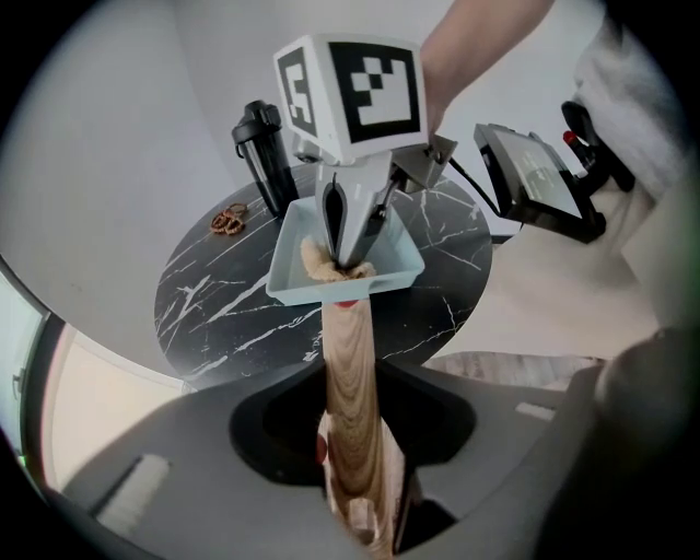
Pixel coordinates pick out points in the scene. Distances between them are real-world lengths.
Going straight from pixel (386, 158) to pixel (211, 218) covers fifty-eight centimetres.
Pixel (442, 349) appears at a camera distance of fourteen centimetres.
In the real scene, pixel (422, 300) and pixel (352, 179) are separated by fourteen centimetres, point to point.
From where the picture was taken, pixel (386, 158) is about eight centimetres away.
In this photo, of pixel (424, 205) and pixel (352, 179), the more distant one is pixel (424, 205).
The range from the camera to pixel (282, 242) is twenty centimetres.
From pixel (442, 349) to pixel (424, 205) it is twenty-six centimetres.
